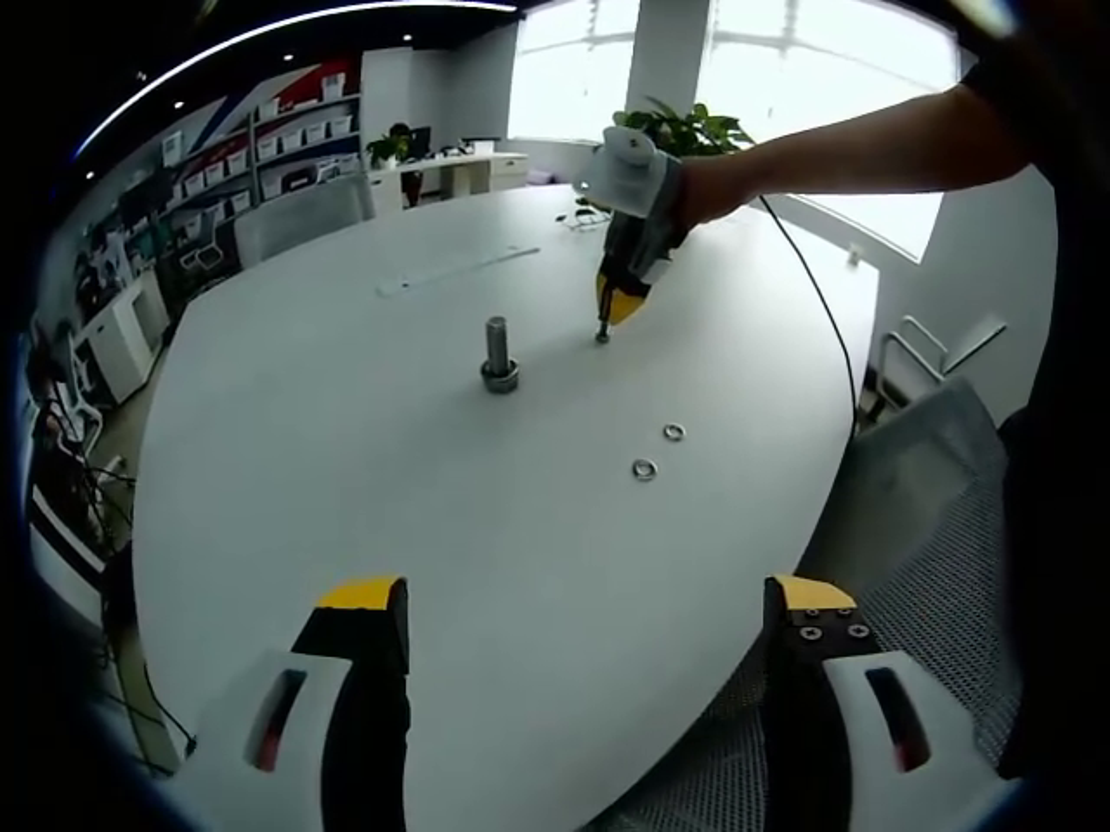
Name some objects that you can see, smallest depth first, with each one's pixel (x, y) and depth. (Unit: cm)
white desk: [585, 534]; 23.4 cm
metal ring: [644, 470]; 27.7 cm
green potted plant: [385, 151]; 217.0 cm
white desk: [472, 174]; 275.4 cm

